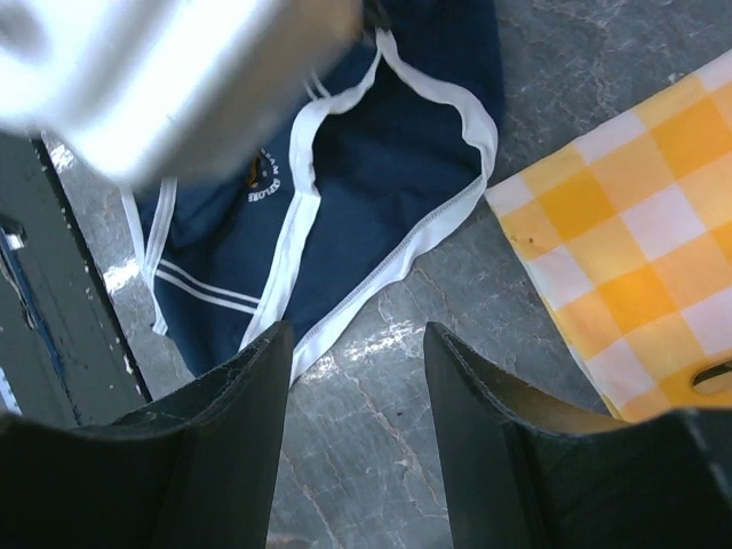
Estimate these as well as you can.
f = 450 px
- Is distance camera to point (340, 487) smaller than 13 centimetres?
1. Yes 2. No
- 2.
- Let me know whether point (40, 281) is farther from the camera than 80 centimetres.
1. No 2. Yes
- 1.
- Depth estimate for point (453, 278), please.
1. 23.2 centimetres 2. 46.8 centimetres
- 1.
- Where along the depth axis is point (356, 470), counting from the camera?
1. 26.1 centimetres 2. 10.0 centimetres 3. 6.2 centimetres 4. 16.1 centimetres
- 1.
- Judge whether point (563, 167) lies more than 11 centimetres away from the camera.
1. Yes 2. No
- 1.
